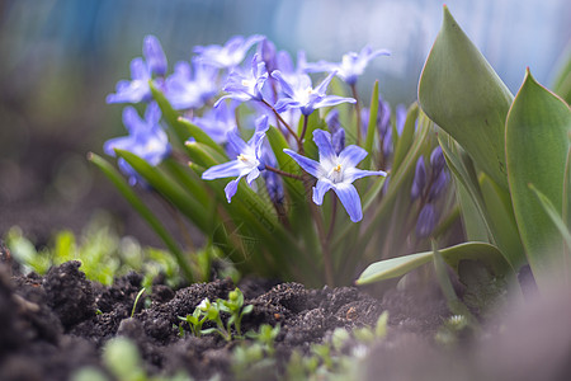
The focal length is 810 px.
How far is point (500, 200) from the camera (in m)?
0.314
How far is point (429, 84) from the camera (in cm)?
28.4
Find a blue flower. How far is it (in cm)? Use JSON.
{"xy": [335, 172], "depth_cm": 29.7}
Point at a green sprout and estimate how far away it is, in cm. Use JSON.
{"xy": [216, 316], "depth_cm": 28.0}
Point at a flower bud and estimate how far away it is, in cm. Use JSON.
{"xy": [154, 56], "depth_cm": 37.0}
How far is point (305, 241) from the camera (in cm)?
33.4
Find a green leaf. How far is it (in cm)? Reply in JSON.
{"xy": [466, 98], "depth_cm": 28.4}
